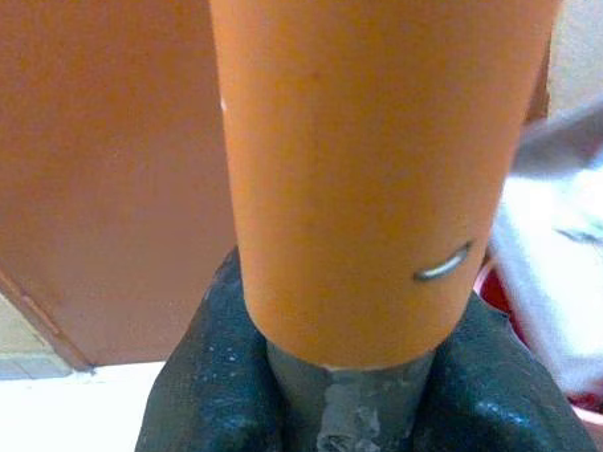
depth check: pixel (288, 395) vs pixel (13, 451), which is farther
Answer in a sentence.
I think pixel (13, 451).

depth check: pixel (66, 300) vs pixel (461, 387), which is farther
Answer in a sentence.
I think pixel (66, 300).

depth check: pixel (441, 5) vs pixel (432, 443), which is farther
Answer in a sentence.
I think pixel (432, 443).

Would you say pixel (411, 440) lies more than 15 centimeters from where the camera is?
no

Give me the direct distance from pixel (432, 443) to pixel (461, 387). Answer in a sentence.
It comes to 1.0 centimeters.

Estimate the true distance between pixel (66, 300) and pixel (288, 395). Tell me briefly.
Best guess: 94.2 centimeters.

